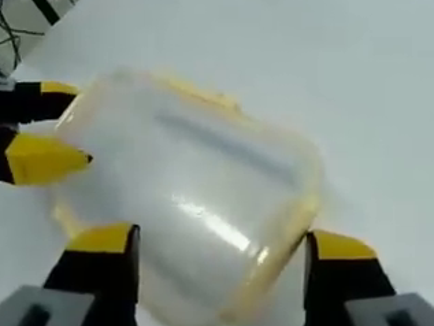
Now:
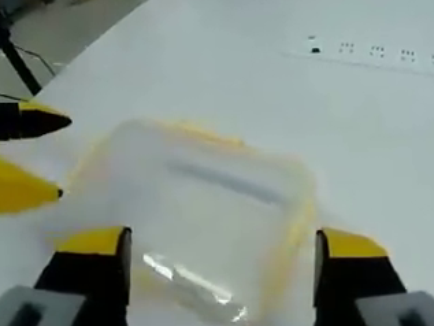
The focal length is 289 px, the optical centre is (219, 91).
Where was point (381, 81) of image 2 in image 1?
[409, 6]
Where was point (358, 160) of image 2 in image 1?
[384, 80]
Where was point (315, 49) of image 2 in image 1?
out of view
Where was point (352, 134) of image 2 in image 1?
[379, 54]
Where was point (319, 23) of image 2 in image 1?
out of view
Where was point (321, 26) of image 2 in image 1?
out of view
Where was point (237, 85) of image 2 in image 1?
[260, 1]
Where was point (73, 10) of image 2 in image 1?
out of view
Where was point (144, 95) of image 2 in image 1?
[163, 12]
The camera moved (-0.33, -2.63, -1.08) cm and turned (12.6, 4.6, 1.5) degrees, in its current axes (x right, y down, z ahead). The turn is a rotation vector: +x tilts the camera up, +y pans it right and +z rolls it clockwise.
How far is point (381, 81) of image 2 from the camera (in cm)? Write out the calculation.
In image 1: (409, 6)
Lens distortion: too large to triangulate
Estimated depth ~ 29.0 cm
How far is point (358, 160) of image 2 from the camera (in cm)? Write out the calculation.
In image 1: (384, 80)
Lens distortion: too large to triangulate
Estimated depth ~ 22.8 cm
